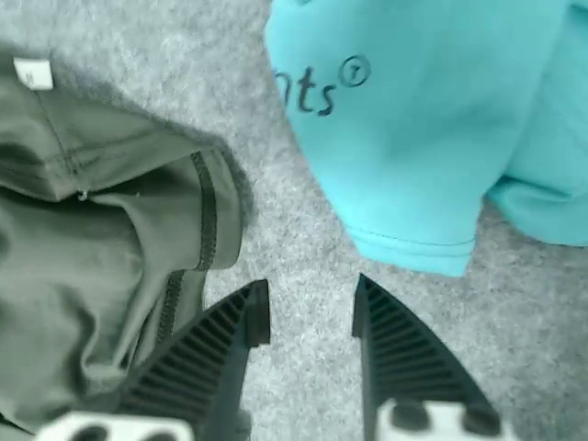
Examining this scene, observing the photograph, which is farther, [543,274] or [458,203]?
[543,274]

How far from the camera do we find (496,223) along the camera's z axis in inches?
7.59

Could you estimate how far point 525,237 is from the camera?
0.193 meters

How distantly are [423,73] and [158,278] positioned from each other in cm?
12.9

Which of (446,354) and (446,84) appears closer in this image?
(446,354)

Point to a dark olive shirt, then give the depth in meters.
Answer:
(93, 267), 0.175 meters

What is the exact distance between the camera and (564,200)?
161 millimetres

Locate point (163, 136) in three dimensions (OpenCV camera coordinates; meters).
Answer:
(-0.058, -0.038, 0.186)

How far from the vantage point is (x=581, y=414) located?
0.678ft

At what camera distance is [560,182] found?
0.507ft

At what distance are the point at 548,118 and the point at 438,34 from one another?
49mm

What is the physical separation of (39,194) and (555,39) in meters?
0.203

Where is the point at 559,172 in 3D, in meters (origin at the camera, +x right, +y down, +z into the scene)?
(0.098, -0.018, 0.153)

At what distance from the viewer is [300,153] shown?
0.636 ft

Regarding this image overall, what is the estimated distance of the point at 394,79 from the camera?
0.153 metres

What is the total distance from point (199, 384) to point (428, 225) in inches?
4.53

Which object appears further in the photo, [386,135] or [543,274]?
[543,274]

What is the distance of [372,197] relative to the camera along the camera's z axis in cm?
17.1
